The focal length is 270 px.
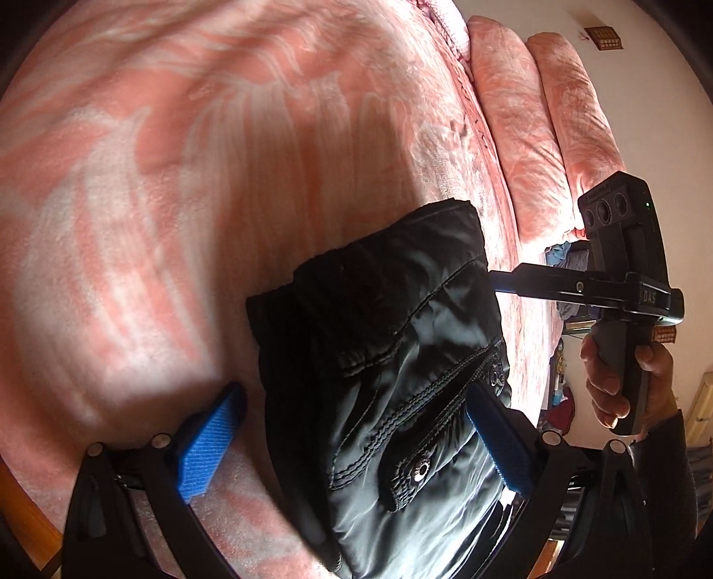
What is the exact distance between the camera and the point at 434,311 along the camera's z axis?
0.123m

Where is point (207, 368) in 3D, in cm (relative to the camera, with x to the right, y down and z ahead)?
(-5.1, 2.2, 8.2)

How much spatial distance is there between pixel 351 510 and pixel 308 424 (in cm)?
3.9

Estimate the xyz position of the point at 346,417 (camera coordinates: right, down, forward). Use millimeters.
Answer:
(-3, 34, 77)

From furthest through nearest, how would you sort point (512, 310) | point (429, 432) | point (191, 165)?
point (512, 310) > point (429, 432) > point (191, 165)

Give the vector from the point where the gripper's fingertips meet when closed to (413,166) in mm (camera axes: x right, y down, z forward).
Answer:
(45, -141, 59)

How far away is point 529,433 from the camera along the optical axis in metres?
0.066

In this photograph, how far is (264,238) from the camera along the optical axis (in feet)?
0.332

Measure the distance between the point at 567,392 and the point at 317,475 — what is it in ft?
8.187

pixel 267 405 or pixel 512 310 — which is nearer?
pixel 267 405

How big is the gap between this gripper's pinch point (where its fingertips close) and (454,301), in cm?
6.2

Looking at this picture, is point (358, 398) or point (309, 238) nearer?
point (358, 398)

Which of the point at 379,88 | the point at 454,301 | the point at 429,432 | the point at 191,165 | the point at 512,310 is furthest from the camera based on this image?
the point at 512,310

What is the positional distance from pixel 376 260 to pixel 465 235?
0.250 feet

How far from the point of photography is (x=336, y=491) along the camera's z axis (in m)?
0.076

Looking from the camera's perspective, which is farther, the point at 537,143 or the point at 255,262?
the point at 537,143

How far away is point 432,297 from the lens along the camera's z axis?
121 millimetres

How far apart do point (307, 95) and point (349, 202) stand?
6.8 centimetres

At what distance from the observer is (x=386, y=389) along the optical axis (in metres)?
0.082

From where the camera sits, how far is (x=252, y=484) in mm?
85

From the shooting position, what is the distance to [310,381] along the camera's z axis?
8.7 cm

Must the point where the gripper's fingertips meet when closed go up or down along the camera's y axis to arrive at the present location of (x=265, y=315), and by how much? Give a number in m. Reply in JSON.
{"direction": "up", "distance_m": 0.031}

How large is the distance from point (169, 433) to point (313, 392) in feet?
0.175

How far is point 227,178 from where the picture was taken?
8.9 cm

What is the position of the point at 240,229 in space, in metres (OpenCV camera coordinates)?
(-0.043, -0.028, 0.094)

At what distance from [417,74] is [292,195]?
261 mm

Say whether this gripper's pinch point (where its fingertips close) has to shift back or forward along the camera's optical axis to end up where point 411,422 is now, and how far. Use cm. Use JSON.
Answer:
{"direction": "back", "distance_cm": 2.2}
